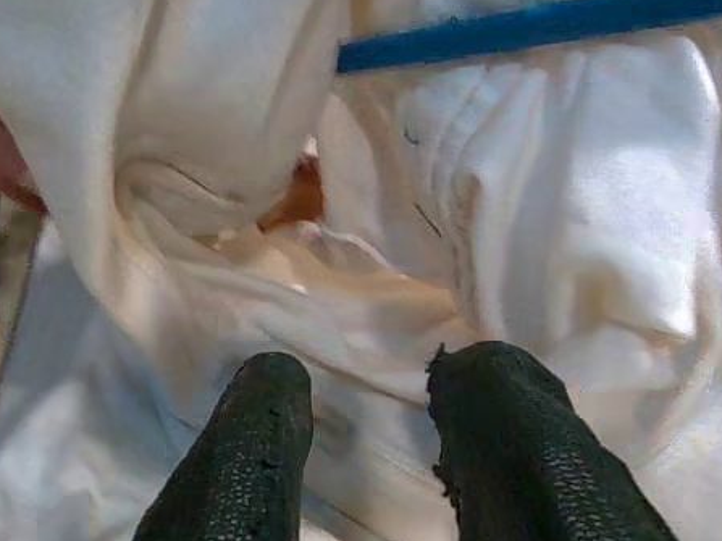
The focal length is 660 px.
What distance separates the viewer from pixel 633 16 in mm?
114

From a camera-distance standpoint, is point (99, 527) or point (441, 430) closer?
point (441, 430)

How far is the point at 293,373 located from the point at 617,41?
0.082m

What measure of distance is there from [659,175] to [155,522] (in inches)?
4.11

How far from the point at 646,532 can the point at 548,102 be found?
8.8cm

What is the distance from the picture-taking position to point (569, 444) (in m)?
0.069

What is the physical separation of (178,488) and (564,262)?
9.0 cm

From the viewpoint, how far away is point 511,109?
12.9 centimetres

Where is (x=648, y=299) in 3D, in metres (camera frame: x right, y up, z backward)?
(0.052, -0.005, -0.121)

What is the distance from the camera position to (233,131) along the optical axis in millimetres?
146

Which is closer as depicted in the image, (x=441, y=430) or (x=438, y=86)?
(x=441, y=430)

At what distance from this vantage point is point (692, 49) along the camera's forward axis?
11.7cm

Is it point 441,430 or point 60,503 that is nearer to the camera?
point 441,430

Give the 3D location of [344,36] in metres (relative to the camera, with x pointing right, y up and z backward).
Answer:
(-0.004, 0.048, -0.137)

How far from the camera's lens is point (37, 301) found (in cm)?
21.4

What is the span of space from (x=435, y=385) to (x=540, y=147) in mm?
55

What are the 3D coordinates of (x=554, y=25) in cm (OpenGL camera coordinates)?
(3.4, 4.3, -11.8)

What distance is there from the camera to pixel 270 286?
0.613 feet

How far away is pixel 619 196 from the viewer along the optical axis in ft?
0.401

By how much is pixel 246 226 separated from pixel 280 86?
0.181 feet

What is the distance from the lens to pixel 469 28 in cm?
12.5
